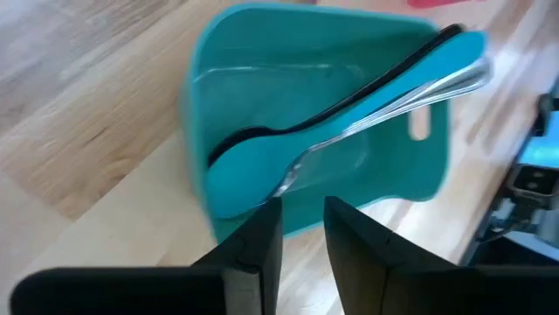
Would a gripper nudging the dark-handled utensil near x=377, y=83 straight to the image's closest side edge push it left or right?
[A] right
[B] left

[A]

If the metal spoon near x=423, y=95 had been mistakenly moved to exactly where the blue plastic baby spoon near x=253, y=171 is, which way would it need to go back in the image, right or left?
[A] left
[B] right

[B]

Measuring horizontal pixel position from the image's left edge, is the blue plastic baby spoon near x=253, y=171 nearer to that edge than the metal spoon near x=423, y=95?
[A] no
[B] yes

[B]

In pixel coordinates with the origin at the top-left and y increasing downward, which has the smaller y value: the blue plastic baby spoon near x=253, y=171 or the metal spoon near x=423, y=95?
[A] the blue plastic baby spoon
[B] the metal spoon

[B]

